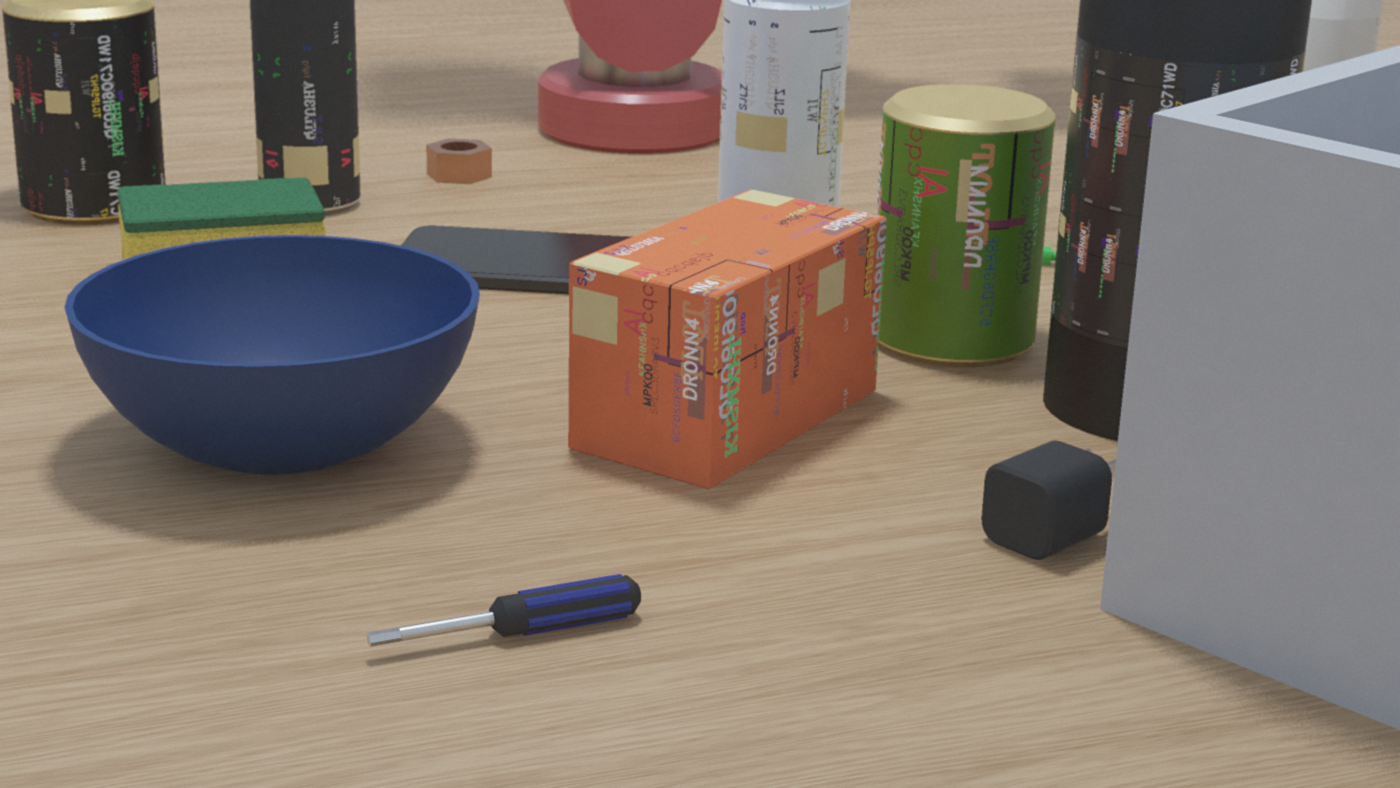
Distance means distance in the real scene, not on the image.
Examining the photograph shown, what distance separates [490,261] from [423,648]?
14.78 inches

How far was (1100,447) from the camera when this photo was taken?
851 millimetres

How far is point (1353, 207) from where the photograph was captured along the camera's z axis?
24.29 inches

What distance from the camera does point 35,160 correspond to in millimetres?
1077

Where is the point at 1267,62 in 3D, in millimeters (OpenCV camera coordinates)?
(213, -124, 802)

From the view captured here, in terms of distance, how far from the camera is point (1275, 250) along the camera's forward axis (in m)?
0.638

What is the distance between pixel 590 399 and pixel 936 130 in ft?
0.638

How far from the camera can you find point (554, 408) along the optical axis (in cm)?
87.3

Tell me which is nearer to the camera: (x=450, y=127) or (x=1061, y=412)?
(x=1061, y=412)

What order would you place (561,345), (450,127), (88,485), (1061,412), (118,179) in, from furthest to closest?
(450,127), (118,179), (561,345), (1061,412), (88,485)

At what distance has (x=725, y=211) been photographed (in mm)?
874

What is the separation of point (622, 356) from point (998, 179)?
196 mm

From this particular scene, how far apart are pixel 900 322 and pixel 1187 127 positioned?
292 millimetres

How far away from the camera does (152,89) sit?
1.089 meters

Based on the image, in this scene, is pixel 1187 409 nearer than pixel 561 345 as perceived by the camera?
Yes

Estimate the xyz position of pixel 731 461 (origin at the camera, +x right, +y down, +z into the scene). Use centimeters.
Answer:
(1.2, 2.6, 81.0)

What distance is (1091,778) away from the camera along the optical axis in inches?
24.30
